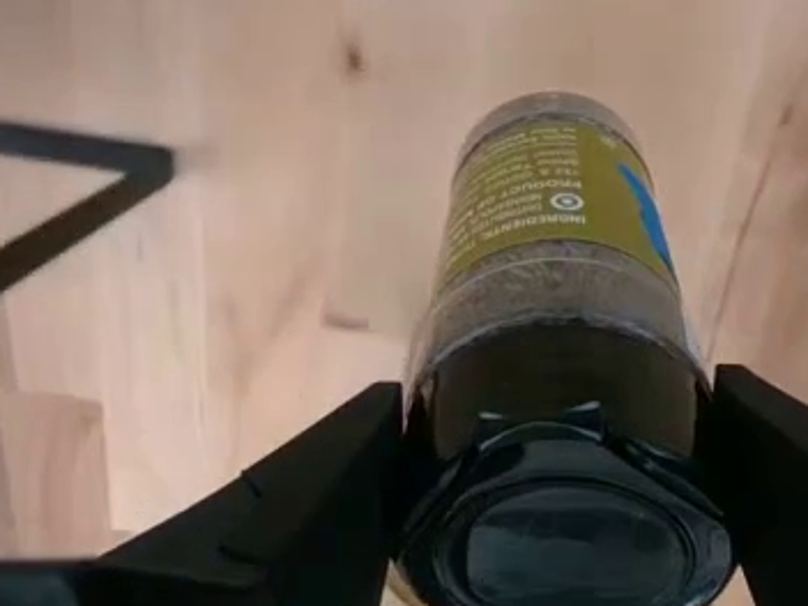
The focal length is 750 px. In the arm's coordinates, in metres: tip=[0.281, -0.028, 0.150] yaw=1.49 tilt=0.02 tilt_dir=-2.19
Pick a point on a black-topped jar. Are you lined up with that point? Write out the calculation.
Black-topped jar: pixel (562, 554)
Where the gripper would land: (558, 418)
Error right in the image ~ -0.001 m
Error up in the image ~ -0.005 m
Image right, in the arm's axes = (cos(yaw), sin(yaw)) = (cos(1.49), sin(1.49)) = (0.081, 0.997)
Image up, in the arm's axes = (-sin(yaw), cos(yaw)) = (-0.997, 0.081)
Move = error right * image right + error up * image up = -0.001 * (0.081, 0.997) + (-0.005) * (-0.997, 0.081) = (0.005, -0.001) m
Goal = tip + move = (0.281, -0.028) + (0.005, -0.001) = (0.286, -0.029) m
Distance to move = sqrt(0.005**2 + (-0.001)**2) = 0.005 m
Lined up (within 0.02 m)? 0.005 < 0.02, so yes
